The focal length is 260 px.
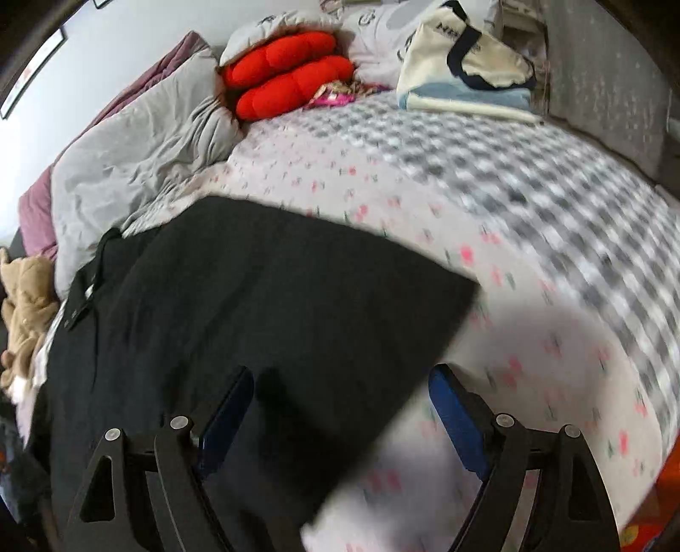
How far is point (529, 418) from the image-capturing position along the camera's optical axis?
0.295 feet

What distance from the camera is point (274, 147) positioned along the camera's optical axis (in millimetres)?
415

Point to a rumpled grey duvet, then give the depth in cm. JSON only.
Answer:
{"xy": [140, 148], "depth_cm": 54.0}

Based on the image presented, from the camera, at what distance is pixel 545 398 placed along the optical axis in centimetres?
9.2

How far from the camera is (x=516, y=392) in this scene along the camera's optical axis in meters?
0.099

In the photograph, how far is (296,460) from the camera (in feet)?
0.359

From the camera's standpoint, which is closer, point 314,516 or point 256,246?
point 314,516

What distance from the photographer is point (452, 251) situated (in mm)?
158

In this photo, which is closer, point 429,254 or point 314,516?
point 314,516

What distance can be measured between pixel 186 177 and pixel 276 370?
2.144 ft

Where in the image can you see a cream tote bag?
(467, 63)

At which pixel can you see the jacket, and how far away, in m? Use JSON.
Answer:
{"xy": [254, 297], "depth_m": 0.170}

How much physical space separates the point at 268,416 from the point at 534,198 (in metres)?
0.247

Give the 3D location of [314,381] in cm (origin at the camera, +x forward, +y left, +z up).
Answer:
(12.9, 1.4, -4.3)

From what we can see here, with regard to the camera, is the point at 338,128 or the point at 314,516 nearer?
the point at 314,516

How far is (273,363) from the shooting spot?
13.9 centimetres

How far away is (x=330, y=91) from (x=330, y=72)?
0.113 metres

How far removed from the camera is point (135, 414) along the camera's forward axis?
0.446 feet

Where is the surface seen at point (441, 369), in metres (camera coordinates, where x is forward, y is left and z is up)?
(0.104, -0.043, -0.031)

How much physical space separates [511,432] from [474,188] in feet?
0.630

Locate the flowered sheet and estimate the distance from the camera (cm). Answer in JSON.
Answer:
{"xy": [531, 339], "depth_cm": 11.0}
